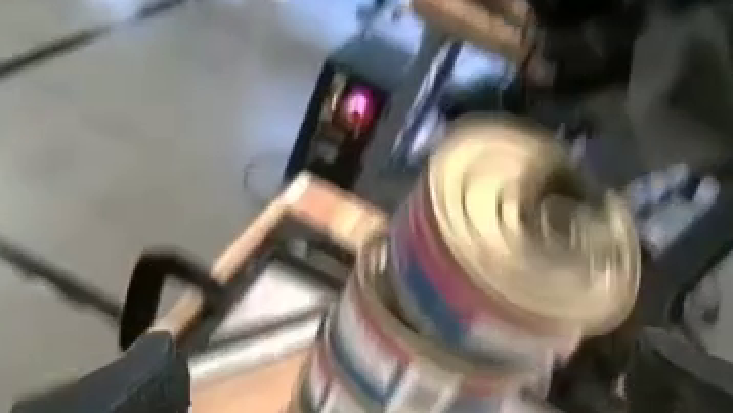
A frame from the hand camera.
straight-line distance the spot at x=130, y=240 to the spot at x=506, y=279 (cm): 167.4
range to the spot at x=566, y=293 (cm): 21.9
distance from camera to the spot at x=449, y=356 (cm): 23.0
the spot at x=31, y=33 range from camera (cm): 236.3
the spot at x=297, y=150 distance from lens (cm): 221.3
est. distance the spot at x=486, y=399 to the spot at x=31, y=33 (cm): 255.3
